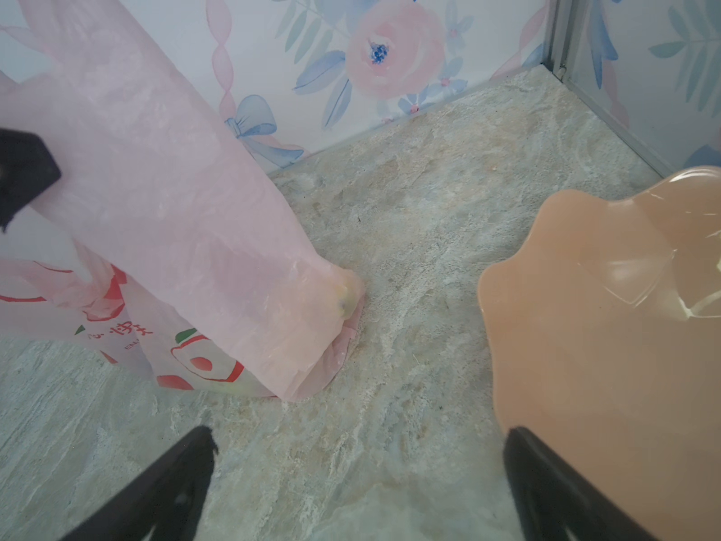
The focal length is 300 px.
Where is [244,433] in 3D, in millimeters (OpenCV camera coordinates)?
(-118, 155, 308)

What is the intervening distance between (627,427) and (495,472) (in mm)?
98

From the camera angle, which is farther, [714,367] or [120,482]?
[120,482]

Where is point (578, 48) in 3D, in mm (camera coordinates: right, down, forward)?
(315, -301, 441)

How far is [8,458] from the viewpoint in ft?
1.29

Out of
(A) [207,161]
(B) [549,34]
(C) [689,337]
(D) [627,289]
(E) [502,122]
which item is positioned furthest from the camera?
(B) [549,34]

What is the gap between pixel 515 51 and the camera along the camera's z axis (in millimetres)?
467

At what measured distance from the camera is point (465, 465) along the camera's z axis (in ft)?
0.78

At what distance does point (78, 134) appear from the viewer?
0.14 meters

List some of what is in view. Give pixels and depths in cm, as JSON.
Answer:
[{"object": "scalloped plate", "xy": [629, 375], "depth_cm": 23.4}]

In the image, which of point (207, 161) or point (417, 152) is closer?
point (207, 161)

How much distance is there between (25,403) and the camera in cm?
43.4

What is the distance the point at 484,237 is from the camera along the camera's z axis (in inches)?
13.14

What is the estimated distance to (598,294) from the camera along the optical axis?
269 millimetres

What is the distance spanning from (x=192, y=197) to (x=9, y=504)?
1.577 feet

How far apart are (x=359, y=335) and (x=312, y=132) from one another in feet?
1.16

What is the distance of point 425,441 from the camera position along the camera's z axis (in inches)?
10.03

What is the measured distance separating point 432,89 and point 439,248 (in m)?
0.29
